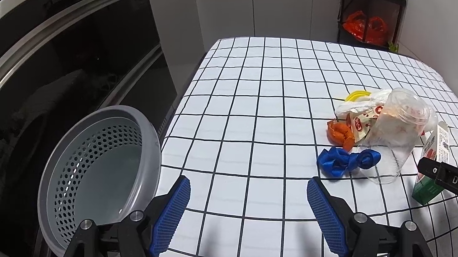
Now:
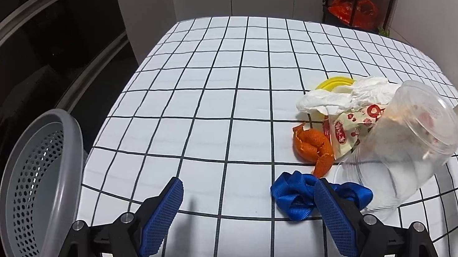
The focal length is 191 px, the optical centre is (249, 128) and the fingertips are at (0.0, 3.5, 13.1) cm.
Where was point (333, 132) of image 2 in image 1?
[353, 124]
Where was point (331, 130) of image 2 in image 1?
[352, 123]
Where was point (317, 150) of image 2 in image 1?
[343, 135]
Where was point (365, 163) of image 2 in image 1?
[374, 146]
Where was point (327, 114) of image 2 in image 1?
[352, 113]
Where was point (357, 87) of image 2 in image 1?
[372, 97]
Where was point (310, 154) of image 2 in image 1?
[339, 138]
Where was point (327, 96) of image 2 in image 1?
[355, 103]
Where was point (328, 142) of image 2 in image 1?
[350, 130]
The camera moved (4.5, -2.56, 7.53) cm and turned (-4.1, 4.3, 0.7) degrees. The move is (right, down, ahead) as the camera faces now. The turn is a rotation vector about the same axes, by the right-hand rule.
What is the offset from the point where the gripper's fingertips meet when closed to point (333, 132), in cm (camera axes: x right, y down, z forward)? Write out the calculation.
Match in image 1: (353, 124)
Lens distortion: too large to triangulate
Depth by eye: about 14.8 cm
Right of the camera: about 7.0 cm
Down from the camera: about 0.3 cm
From the fingertips = (right, down, depth) - fingertips = (7.0, 0.3, 14.8) - (0.0, 3.5, 13.1) = (7.0, -3.2, 1.7) cm
Between the fingers? no
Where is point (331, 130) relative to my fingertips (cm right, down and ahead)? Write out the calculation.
Match in image 1: (352, 123)
Lens distortion: too large to triangulate
Depth by eye: about 15.2 cm
Right of the camera: about 7.0 cm
Down from the camera: about 0.1 cm
From the fingertips = (right, down, depth) - fingertips = (7.0, 0.1, 15.2) - (0.0, 3.5, 13.1) = (7.0, -3.4, 2.1) cm
Between the fingers? no
